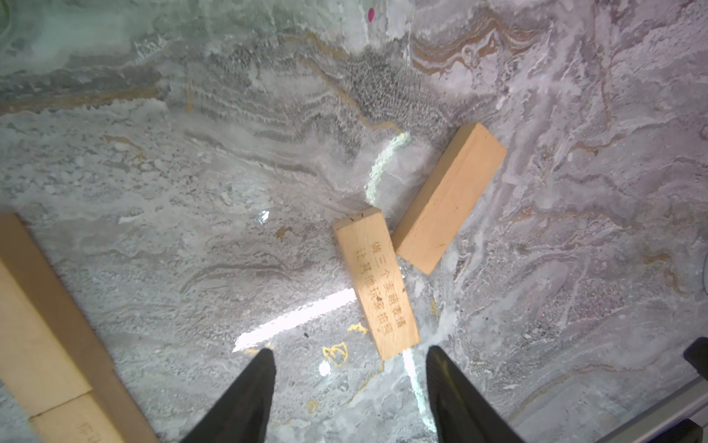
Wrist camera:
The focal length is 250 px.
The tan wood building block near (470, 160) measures 2.8 centimetres across.
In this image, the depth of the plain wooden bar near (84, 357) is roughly 10.7 centimetres.
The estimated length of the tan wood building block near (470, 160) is 7.4 centimetres.
